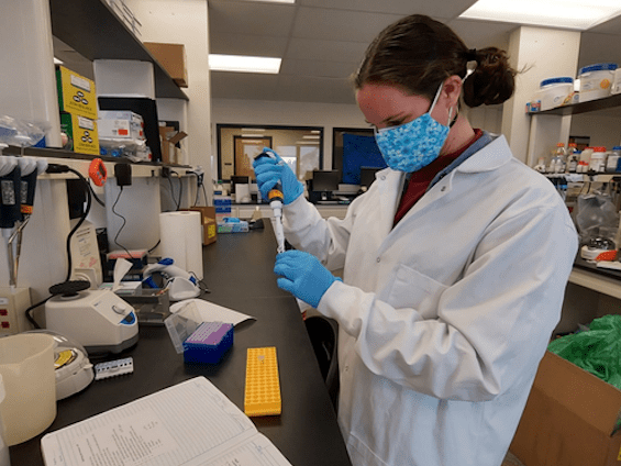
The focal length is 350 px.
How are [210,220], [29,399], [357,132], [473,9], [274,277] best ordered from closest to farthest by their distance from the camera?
[29,399] → [274,277] → [210,220] → [473,9] → [357,132]

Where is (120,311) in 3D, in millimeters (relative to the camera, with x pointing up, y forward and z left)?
(-196, 880, 474)

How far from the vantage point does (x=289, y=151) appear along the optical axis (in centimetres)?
609

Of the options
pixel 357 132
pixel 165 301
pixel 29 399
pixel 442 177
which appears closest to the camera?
pixel 29 399

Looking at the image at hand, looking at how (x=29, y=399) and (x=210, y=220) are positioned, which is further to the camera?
(x=210, y=220)

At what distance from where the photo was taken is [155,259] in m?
1.64

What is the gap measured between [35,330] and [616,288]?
92.7 inches

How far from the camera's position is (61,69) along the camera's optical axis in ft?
3.48

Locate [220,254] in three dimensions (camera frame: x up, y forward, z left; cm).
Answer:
(-12, 197, 50)

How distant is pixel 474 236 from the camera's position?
2.40ft

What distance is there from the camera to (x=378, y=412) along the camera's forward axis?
85 cm

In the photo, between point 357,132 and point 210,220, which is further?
point 357,132

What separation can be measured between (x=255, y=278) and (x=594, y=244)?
2016 mm

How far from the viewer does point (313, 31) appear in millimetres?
3016

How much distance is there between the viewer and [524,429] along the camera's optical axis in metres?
1.63

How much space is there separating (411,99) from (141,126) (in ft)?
4.60

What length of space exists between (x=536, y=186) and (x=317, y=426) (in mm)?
642

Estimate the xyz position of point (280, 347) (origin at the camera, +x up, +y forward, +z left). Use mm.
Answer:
(-300, 927, 78)

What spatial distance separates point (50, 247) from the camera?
3.08ft

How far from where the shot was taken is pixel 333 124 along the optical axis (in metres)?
5.90

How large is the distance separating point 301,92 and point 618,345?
4.68 meters

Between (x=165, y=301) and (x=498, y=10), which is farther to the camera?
(x=498, y=10)

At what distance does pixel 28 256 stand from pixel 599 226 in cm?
302
